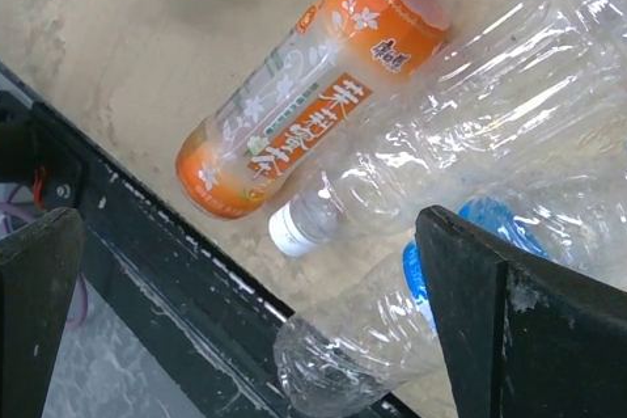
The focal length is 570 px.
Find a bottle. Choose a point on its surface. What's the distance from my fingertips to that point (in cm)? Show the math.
Where the fingertips would meet: pixel (248, 216), depth ~ 15.0 cm
Bottle: pixel (348, 55), depth ~ 27.4 cm
Forward = object depth - fingertip depth = 27.4 - 15.0 = 12.4 cm
Right of the fingertips ~ 4.7 cm
Down from the fingertips ~ -6.4 cm
Straight-line distance = sqrt(forward**2 + right**2 + down**2) = sqrt(12.4**2 + 4.7**2 + (-6.4)**2) = 14.7 cm
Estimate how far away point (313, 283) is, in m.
0.36
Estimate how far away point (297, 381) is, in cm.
29.5
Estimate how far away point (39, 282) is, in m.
0.12
